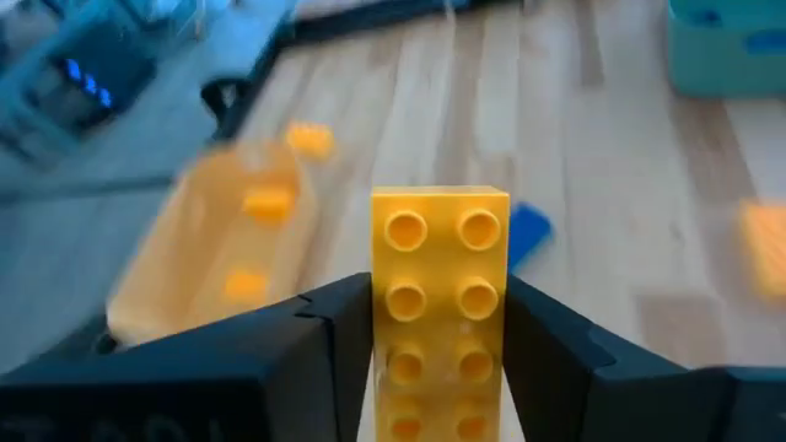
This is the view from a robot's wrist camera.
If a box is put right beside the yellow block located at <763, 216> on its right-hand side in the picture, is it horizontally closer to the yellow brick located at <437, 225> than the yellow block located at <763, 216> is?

No.

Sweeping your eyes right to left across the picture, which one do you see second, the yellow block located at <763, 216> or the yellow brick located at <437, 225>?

The yellow brick.

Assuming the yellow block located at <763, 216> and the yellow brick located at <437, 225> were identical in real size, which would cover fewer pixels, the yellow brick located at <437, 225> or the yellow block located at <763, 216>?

The yellow block.

